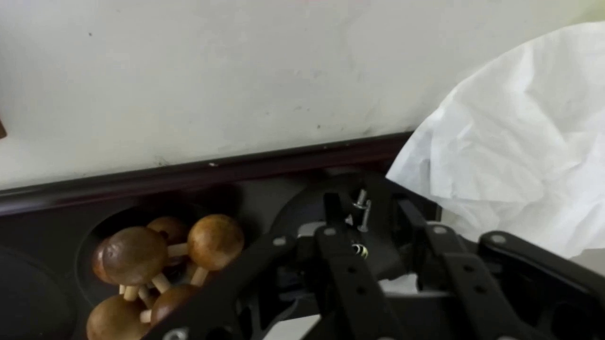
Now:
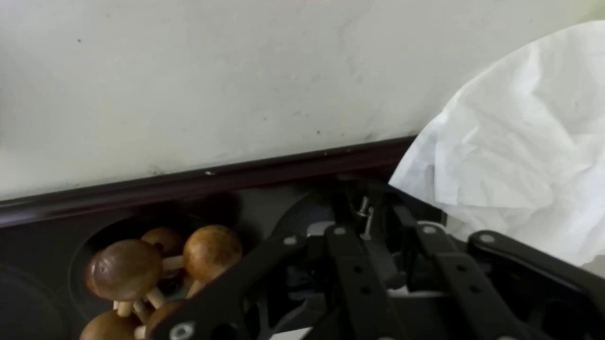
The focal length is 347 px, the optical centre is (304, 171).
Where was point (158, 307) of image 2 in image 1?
[163, 291]
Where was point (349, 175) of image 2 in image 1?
[347, 168]
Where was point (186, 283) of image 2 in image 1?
[189, 270]
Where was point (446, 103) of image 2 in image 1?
[443, 100]
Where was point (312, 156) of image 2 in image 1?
[312, 150]
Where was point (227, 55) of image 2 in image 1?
[232, 50]
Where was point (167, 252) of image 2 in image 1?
[171, 240]
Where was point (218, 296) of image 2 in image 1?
on the gripper
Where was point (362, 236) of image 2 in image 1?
[359, 228]
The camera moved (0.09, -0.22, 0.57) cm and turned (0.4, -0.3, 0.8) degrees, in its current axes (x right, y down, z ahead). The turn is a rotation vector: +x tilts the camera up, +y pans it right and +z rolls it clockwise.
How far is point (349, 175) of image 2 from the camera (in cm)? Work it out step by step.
In image 1: (347, 168)
Lens distortion: small
With the camera's turn undone = (347, 168) rotated by (-0.4, 0.3, -0.8) degrees = (349, 170)
Parallax in y = 170 − 175 = -5 px, too small to triangulate
Depth ≈ 16.5 cm
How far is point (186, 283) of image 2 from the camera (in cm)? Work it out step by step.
In image 1: (189, 270)
Lens distortion: small
With the camera's turn undone = (189, 270) rotated by (-0.4, 0.3, -0.8) degrees = (192, 274)
Parallax in y = 274 − 283 = -9 px, too small to triangulate
Depth ≈ 14.7 cm
